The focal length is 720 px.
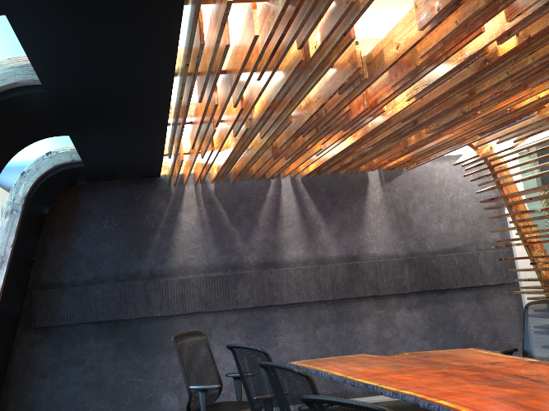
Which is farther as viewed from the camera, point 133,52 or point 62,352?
point 62,352

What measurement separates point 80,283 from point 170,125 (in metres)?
3.80

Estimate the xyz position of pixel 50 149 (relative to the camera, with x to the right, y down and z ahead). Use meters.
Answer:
(-3.01, -0.74, 9.57)

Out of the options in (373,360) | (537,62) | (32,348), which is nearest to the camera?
(537,62)

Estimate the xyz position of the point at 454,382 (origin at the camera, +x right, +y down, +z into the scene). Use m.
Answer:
(1.31, 1.27, 5.71)

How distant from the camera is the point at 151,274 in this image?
9570mm

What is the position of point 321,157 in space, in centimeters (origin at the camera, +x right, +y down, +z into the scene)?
(53, -55, 830)

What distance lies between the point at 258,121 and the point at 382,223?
15.3ft

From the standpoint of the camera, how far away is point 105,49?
404 cm

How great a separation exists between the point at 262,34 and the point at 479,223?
721 centimetres

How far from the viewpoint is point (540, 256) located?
818 centimetres

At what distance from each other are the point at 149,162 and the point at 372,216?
3.44 m

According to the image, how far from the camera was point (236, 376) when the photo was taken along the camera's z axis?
7200 millimetres

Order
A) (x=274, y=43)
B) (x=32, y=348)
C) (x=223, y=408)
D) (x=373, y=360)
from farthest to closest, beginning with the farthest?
(x=32, y=348) > (x=373, y=360) > (x=223, y=408) > (x=274, y=43)

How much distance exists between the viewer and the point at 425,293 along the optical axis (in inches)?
400

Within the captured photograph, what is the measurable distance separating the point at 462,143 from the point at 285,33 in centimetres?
515

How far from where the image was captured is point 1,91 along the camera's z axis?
4.74 metres

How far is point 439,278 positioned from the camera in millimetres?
10206

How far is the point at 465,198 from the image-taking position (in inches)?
410

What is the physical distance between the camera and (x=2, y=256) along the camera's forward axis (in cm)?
769

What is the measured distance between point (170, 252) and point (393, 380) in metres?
4.31

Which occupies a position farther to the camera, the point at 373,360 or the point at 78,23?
the point at 373,360

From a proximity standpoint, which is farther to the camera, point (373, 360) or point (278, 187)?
point (278, 187)
